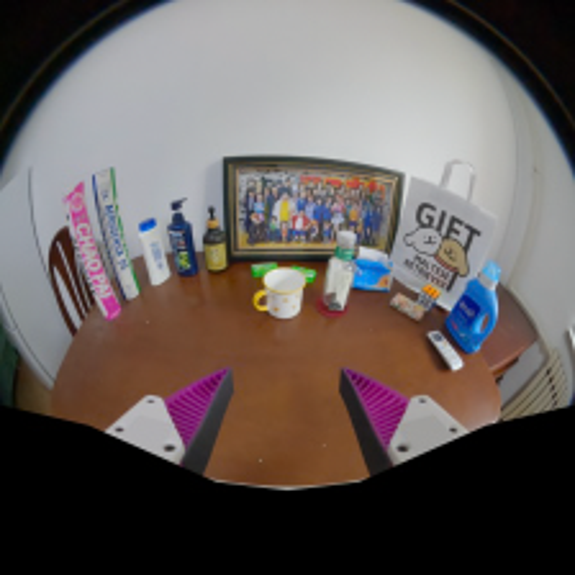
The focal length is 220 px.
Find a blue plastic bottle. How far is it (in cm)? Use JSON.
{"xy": [471, 322], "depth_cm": 42.4}
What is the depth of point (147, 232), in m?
0.52
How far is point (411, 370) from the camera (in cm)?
41.5
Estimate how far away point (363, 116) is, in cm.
56.1
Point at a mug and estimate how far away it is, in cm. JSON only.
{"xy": [288, 301], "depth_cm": 50.0}
